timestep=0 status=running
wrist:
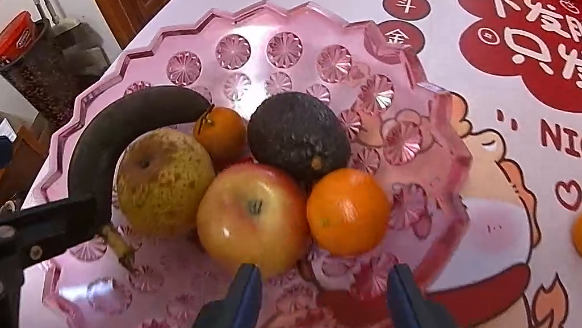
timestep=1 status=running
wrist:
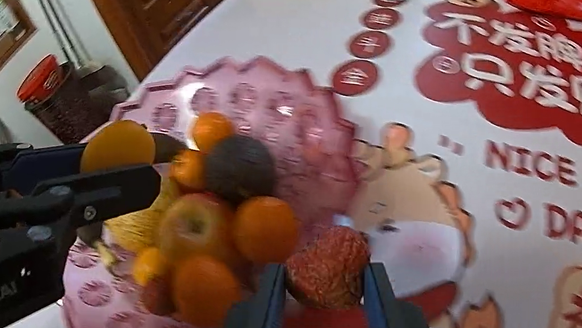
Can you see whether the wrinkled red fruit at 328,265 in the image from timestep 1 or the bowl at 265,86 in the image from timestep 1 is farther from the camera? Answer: The bowl
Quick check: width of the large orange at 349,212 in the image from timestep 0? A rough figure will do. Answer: 43 millimeters
